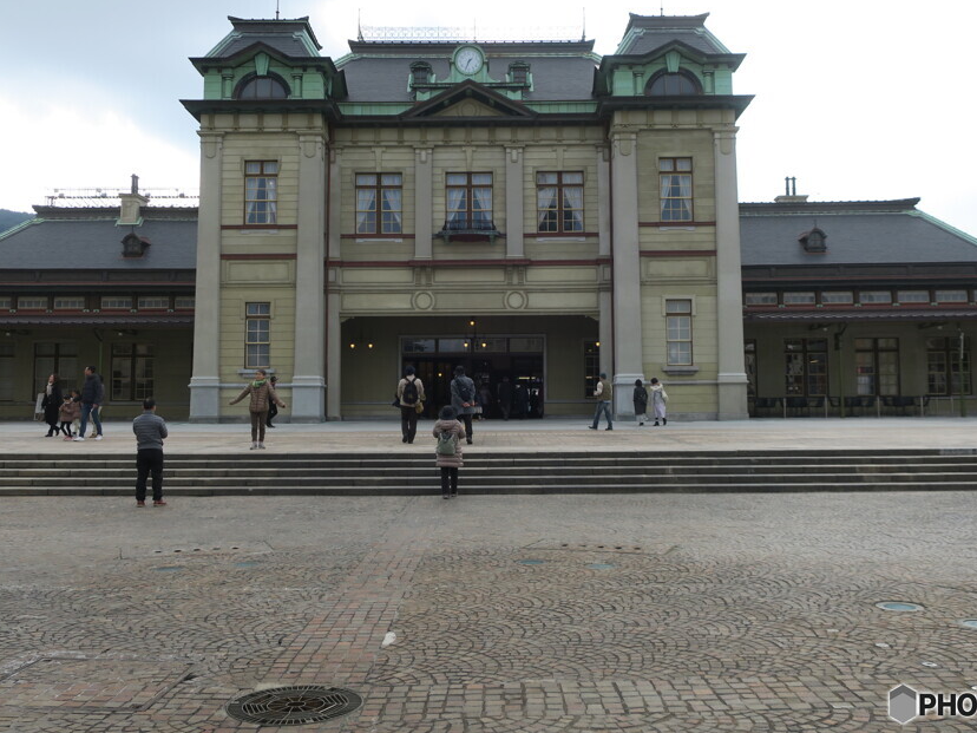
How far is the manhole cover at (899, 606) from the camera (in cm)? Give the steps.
Edge pixels: (876, 606), (923, 608)
True size ≈ 37.1 cm
Apparent size = √((923 - 876)² + (608 - 606)²) = 47 px
Focal length ≈ 870 px
Distance = focal length · true size / apparent size = 870 · 37.1 / 47 = 686.7 cm
